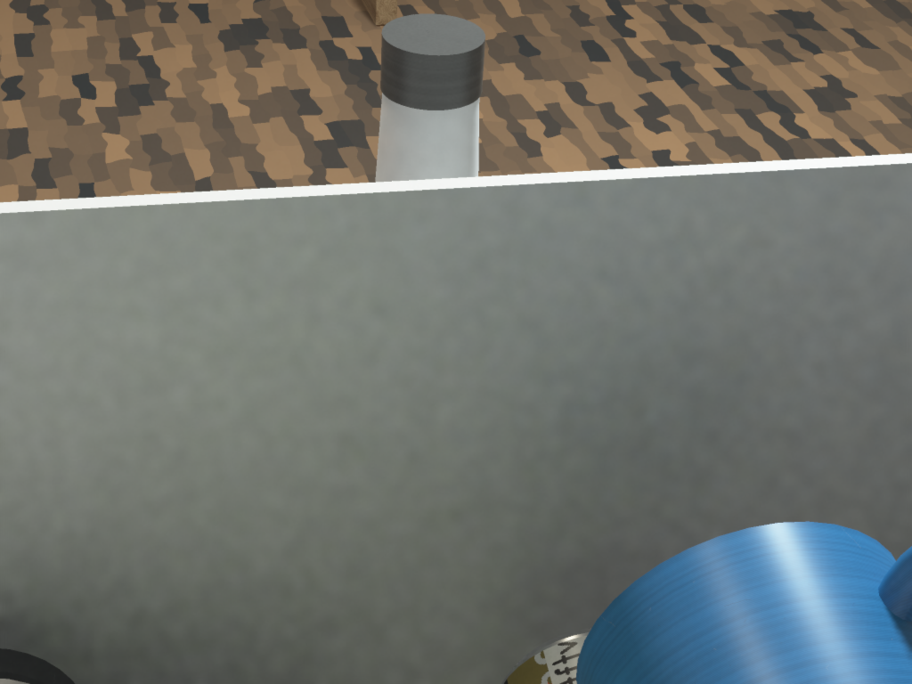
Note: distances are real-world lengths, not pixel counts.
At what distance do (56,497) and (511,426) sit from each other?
0.128 m

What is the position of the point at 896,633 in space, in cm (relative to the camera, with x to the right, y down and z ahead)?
(9.6, 6.4, 35.0)

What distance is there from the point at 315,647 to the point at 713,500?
129 mm

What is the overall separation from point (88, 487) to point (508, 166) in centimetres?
179.8

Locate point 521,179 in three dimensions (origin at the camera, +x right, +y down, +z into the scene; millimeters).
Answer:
(17, -42, 416)

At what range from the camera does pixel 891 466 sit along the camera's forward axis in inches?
19.60

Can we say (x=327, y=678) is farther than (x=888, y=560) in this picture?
Yes

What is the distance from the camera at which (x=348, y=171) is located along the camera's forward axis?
2.172 metres

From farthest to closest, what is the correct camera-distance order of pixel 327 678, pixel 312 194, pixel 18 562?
pixel 327 678 → pixel 18 562 → pixel 312 194

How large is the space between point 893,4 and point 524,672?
2.542m

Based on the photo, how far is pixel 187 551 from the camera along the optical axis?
1.506ft

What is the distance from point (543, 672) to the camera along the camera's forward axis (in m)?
0.437

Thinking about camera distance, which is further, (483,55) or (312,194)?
(483,55)

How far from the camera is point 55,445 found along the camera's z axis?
42.9 centimetres

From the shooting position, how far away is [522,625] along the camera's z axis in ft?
1.652

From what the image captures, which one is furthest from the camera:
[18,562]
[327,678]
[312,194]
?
[327,678]

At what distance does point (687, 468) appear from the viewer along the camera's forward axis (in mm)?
481

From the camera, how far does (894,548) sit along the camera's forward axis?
519 millimetres

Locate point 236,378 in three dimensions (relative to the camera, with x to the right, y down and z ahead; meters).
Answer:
(-0.059, 0.010, 0.429)

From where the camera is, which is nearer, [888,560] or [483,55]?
[888,560]

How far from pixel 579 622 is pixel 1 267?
0.216 meters

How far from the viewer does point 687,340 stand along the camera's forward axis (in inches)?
17.85

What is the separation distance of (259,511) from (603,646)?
0.125 metres
